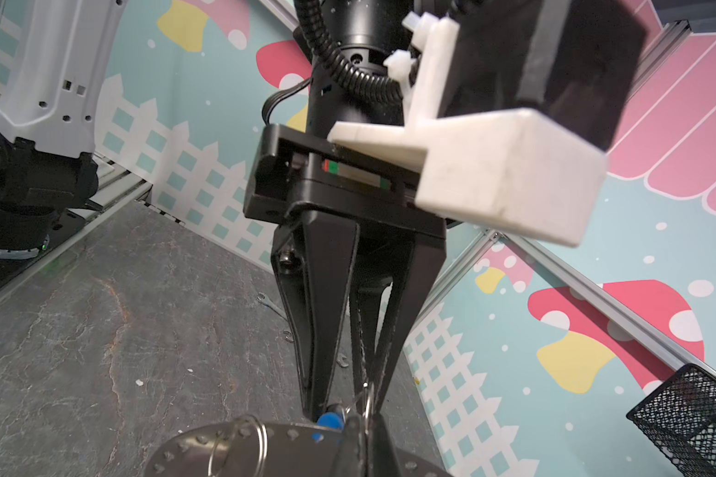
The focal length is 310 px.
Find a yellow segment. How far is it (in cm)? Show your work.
Position in the image: (574, 357)
Endpoints: (555, 381), (589, 337)
Size in the image = sqrt((589 - 555)**2 + (381 - 337)**2) = 56 px
Actual size ~ 9.6 cm
Distance from the camera = focal length * actual size / size in the image = 310 * 9.6 / 56 = 53.1 cm
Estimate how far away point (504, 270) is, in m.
0.779
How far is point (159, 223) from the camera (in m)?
0.577
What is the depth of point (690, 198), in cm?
54.2
